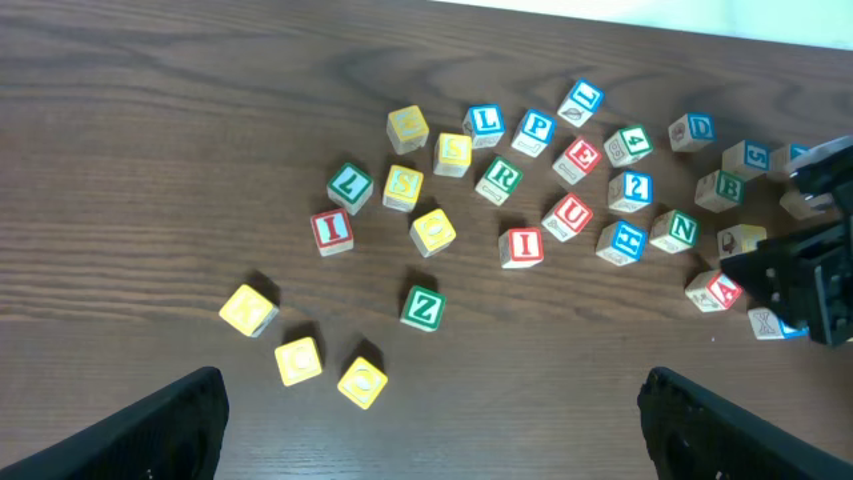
Please report the distance between the lens and the yellow wooden cube near (x=297, y=359). Answer in a sentence.
=> I'd estimate 33.6 cm.
Of the blue-faced cube near (x=537, y=126) and the block near (x=249, y=311), which one is farther from the camera? Answer in a sentence.
=> The blue-faced cube is more distant.
Distance, the blue-faced cube near (x=537, y=126) to the block near (x=249, y=311)? Answer in a sentence.
=> They're about 31.0 cm apart.
How wide should I open the fingers to get around the block near (x=249, y=311)? Tell me briefly.
=> roughly 3.4 cm
Do you know how wide the blue-faced cube near (x=537, y=126) is? Tell me briefly.
=> 3.4 cm wide.
What width must the gripper clear to close on the yellow wooden cube near (x=297, y=359)? Answer in a sentence.
=> I'd say 3.1 cm.
